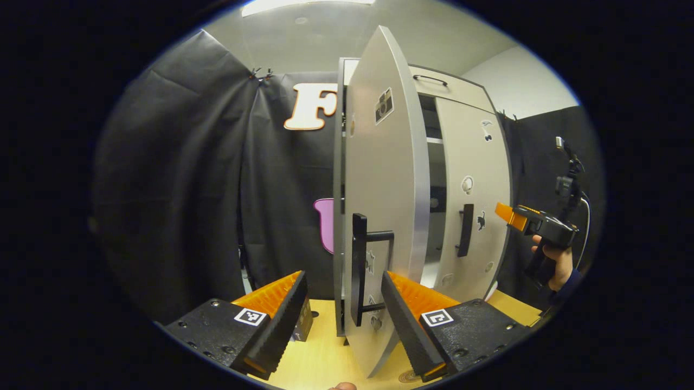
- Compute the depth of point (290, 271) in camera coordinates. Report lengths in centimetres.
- Around 71.5 cm
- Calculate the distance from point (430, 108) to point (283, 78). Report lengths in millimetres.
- Around 701 mm
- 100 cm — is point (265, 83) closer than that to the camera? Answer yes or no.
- Yes
